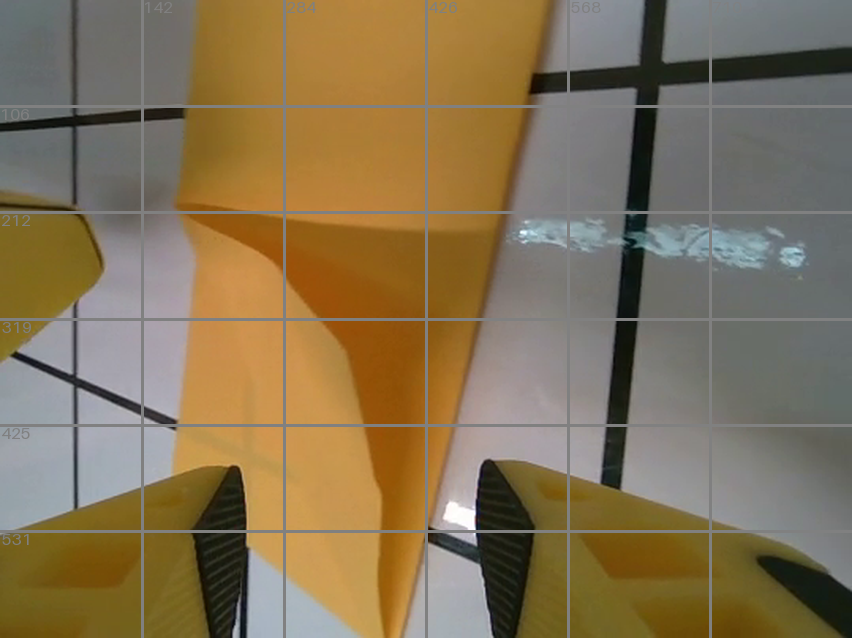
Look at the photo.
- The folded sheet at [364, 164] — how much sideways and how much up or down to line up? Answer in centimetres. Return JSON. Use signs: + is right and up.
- {"right_cm": 0.2, "up_cm": 2.7}
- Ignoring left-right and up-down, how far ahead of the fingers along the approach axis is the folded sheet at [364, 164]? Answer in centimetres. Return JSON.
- {"answer_cm": 7.6}
